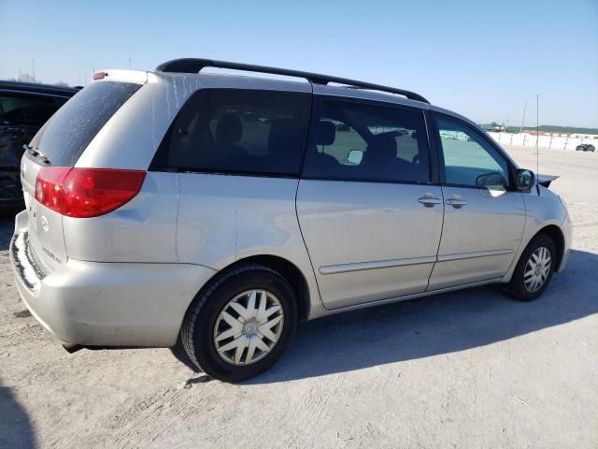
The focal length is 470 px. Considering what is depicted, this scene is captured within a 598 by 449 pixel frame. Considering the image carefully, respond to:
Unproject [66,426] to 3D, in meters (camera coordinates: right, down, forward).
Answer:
(-1.17, 1.01, 2.35)

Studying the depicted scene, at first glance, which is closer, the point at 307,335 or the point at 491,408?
the point at 491,408

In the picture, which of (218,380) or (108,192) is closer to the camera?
(108,192)

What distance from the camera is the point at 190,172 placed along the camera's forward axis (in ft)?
8.11

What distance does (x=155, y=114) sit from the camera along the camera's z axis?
95.8 inches

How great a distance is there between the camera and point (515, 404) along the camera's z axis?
2.81 metres

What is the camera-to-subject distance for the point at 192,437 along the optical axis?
92.1 inches

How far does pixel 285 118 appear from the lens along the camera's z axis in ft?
9.45

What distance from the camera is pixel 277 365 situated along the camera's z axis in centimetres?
307

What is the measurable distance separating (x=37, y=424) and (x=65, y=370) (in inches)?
19.7

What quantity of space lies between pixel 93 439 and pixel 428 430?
1.72 meters

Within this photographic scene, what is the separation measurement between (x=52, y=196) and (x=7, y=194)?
3779 millimetres

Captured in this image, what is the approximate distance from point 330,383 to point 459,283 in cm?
162

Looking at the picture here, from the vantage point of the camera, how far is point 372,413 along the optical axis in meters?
2.63

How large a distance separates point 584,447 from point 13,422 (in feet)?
9.68

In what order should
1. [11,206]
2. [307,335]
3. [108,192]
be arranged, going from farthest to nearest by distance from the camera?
[11,206] → [307,335] → [108,192]

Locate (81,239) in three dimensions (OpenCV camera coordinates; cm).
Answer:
(-105, 7, 226)

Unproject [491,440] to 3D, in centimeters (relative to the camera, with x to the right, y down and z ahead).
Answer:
(102, 114, 248)

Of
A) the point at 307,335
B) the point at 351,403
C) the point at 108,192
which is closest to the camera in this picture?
the point at 108,192

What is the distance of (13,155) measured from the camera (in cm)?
546

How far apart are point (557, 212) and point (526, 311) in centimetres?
102

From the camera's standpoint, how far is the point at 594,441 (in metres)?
2.54
